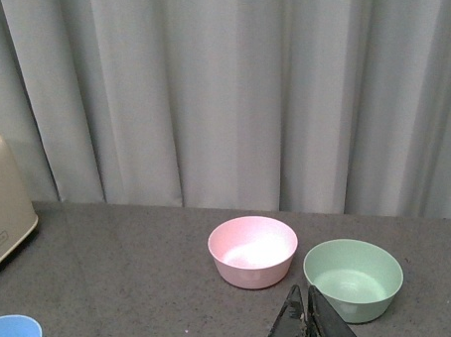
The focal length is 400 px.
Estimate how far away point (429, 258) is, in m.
0.58
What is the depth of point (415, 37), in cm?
55.7
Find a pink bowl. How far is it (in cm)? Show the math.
Position in the image: (252, 247)
Edges: (210, 252), (294, 252)
Size in pixels = 294 - 210 = 84 px
Actual size ≈ 11.5 cm
Distance = focal length · actual size / size in pixels = 400 · 11.5 / 84 = 54.8 cm
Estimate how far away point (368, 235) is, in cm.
63.1
